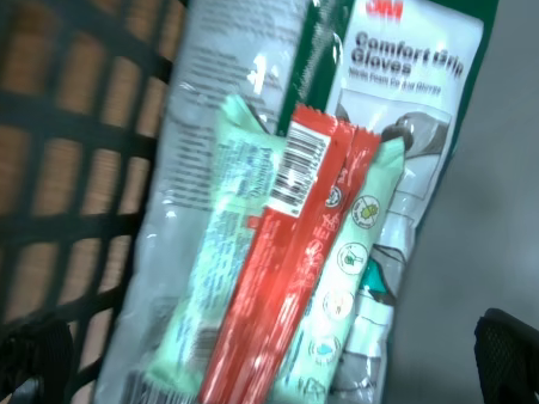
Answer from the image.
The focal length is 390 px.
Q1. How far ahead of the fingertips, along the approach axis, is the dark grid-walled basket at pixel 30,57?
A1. 4.5 centimetres along the approach axis.

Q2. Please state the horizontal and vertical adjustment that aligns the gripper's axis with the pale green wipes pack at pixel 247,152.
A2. Aligning the claw with the pale green wipes pack at pixel 247,152 in the end effector's frame takes 1.0 centimetres left and 2.0 centimetres up.

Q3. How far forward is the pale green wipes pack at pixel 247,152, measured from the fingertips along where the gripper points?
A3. 7.3 centimetres forward.

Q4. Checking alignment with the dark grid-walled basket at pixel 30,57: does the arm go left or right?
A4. Left, that's it.

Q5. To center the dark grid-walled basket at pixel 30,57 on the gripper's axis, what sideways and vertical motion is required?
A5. The gripper should go 6.9 centimetres left and 5.9 centimetres up.

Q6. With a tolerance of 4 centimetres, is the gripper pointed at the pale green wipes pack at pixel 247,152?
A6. yes

